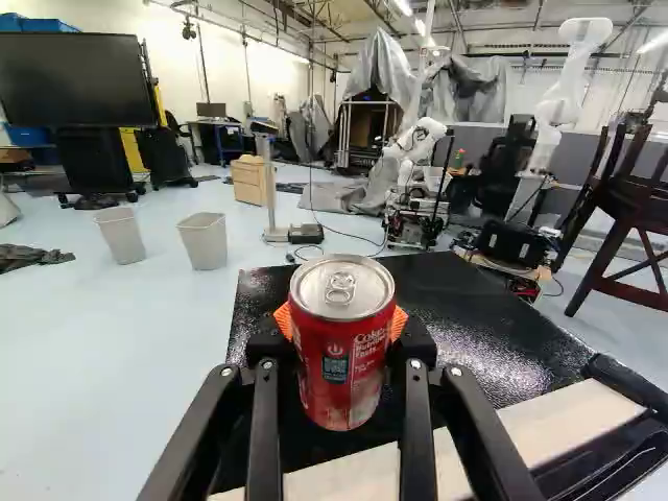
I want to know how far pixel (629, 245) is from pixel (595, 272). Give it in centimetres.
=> About 175.8 cm
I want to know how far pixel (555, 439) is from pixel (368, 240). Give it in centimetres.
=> About 249.1 cm
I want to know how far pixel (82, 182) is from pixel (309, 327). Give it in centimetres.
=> About 461.3 cm
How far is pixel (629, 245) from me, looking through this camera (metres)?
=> About 2.498 m
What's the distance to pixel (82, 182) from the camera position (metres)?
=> About 3.114 m
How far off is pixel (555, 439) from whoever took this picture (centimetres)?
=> About 22.7 cm
